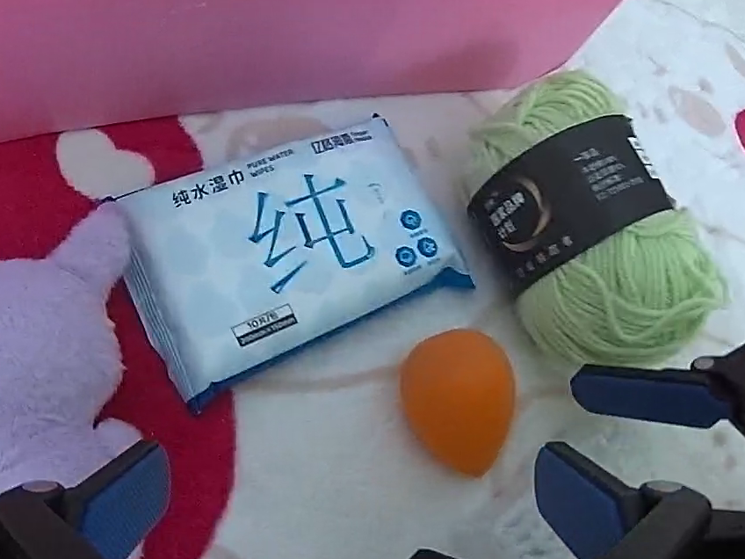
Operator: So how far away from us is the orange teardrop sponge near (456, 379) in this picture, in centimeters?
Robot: ~21.4 cm
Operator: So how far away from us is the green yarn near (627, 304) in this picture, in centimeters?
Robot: ~21.2 cm
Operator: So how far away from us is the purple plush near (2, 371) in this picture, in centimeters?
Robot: ~16.9 cm
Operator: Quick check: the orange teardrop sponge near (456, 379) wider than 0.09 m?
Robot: No
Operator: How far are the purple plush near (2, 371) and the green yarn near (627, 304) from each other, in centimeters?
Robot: ~20.1 cm
